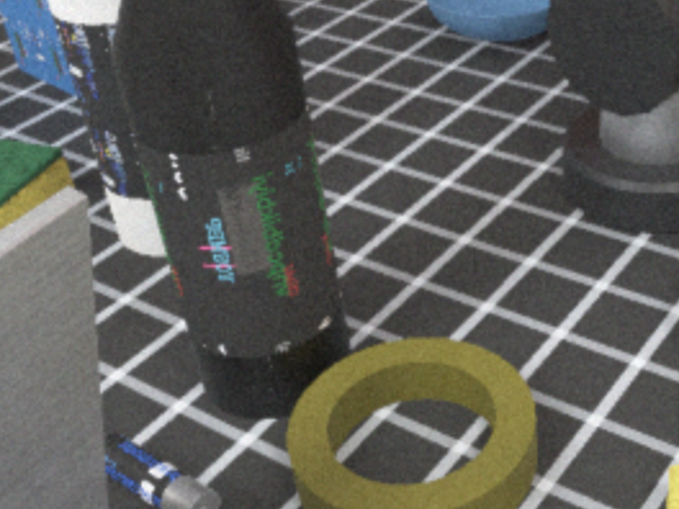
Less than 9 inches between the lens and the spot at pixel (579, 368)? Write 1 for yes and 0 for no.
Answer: 0
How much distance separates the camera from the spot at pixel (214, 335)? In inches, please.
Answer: 20.7
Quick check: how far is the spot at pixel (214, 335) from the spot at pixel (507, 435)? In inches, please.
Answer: 5.6
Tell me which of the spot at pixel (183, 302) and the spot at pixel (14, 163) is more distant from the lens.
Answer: spot at pixel (14, 163)
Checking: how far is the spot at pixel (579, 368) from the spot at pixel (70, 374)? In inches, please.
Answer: 9.9
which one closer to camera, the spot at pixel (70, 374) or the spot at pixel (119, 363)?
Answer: spot at pixel (70, 374)
